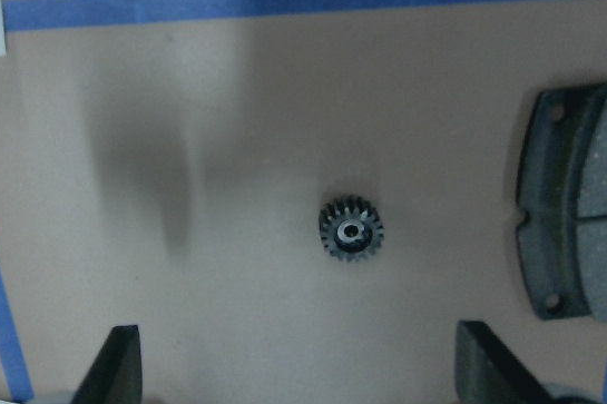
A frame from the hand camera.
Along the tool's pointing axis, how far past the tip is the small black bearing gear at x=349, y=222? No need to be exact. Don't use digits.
Two centimetres.

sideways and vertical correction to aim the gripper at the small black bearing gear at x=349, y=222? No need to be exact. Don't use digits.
Right two centimetres and up three centimetres.

